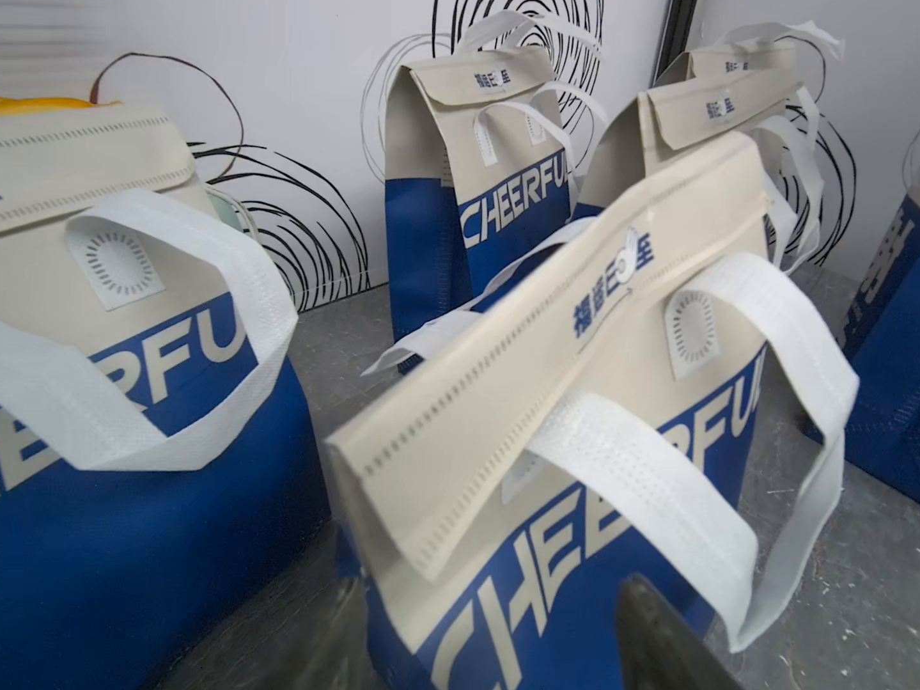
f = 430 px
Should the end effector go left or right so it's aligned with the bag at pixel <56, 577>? Horizontally, the bag at pixel <56, 577> is offset from the gripper to the left.
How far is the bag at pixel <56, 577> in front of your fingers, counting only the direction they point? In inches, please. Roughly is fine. Only counting the approach direction, the bag at pixel <56, 577> is forward of the fingertip plane by 2 inches.
